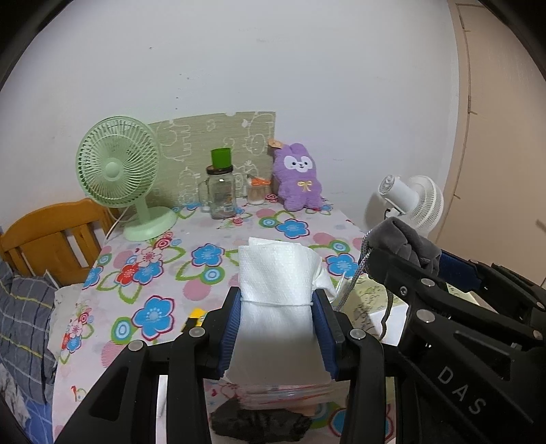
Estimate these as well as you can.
Which is farther out, the green fan or the purple plush rabbit? Tell me briefly.
Answer:
Looks like the purple plush rabbit.
Taking depth into account, what's the distance between the green lid @ (221, 158) and the green fan @ (119, 171)? Tell me briefly.
Answer:
Just about 0.250 meters.
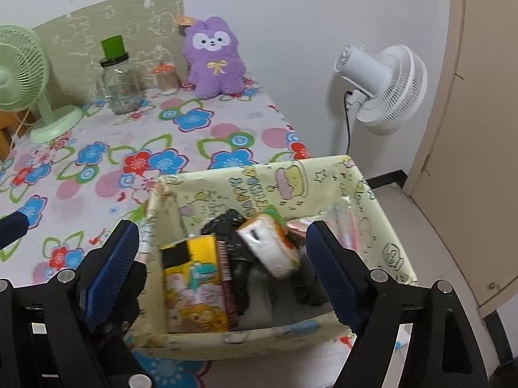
Which is farther out, the crumpled black plastic bag or the fabric bin? Tell me briefly.
Answer:
Looks like the crumpled black plastic bag.
Taking depth into account, what's the distance between the white tissue pack @ (269, 245) and the crumpled black plastic bag @ (224, 225)? Tell me briefly.
Answer:
Just about 0.046 meters.
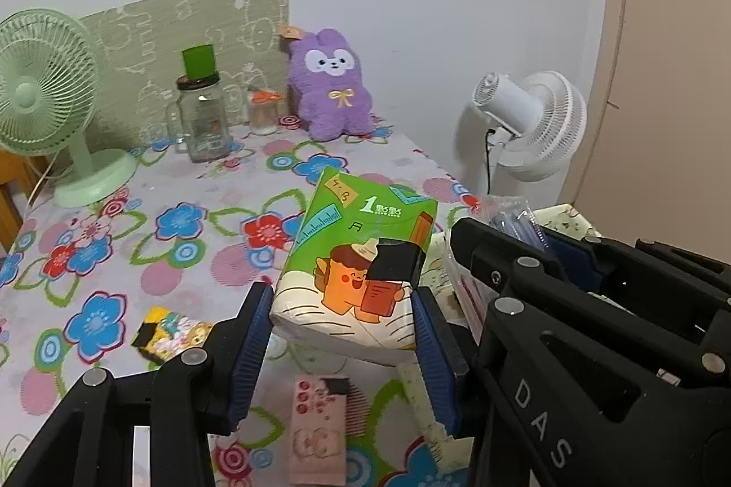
Which is farther out, the small yellow packet or the pink pack @ (320, 434)? Tell me briefly.
Answer:
Looks like the small yellow packet.
Taking depth into account, what's the distance between the pink pack @ (320, 434) and the small yellow packet @ (171, 335)? Tell me briefly.
Answer:
Just about 0.149 meters.
